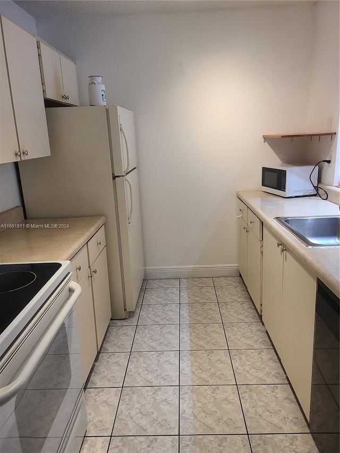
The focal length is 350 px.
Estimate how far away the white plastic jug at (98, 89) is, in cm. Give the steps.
Edge pixels: (95, 75), (97, 106)
Physical size: about 23.3 cm
Apparent size = sqrt((97 - 95)^2 + (106 - 75)^2) = 31 px
Depth = focal length * physical size / apparent size = 350 * 23.3 / 31 = 263.1 cm
